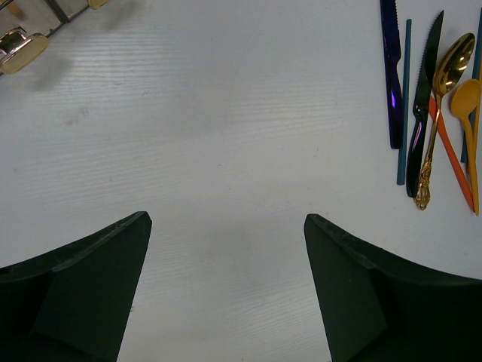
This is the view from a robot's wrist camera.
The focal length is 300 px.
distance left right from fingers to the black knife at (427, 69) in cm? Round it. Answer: Right: 22 cm.
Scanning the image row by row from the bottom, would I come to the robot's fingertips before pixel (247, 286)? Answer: Nope.
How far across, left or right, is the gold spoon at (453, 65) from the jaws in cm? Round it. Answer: Right: 24 cm.
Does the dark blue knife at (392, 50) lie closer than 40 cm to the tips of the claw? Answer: Yep.
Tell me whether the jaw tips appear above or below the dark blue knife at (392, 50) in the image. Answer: Below.
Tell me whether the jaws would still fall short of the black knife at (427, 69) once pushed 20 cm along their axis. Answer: Yep.
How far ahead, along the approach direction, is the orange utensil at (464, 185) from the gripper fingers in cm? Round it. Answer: 16 cm.
